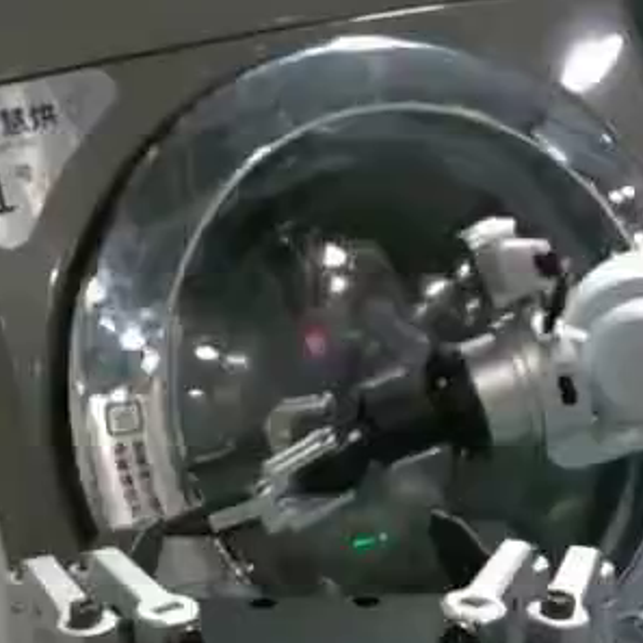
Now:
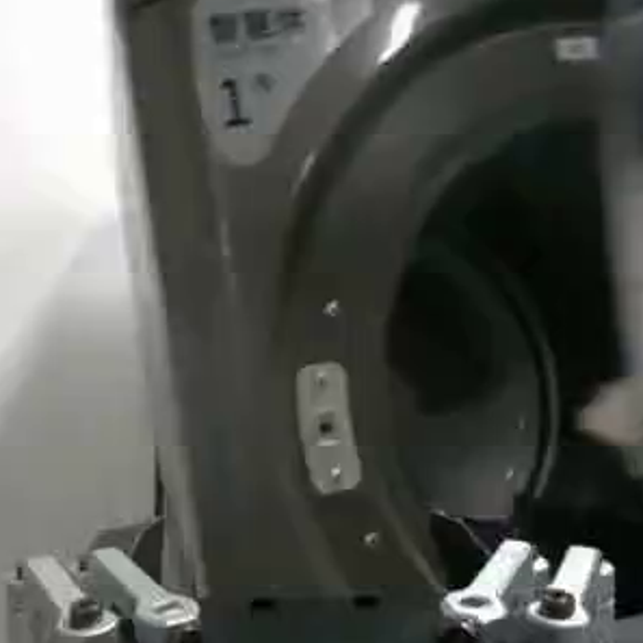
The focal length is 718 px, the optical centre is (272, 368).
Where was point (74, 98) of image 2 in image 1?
out of view
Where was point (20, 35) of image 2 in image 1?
out of view
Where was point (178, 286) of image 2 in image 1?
out of view
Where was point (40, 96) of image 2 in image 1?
out of view
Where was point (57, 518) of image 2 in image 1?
out of view
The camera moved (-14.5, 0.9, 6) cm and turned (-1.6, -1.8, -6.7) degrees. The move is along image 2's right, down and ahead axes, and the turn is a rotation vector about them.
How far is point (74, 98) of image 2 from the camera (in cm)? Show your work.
In image 1: out of view, so can't triangulate
Depth by eye ≈ 136.4 cm
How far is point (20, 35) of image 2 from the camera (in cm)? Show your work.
In image 1: out of view, so can't triangulate
Depth by eye ≈ 135.5 cm
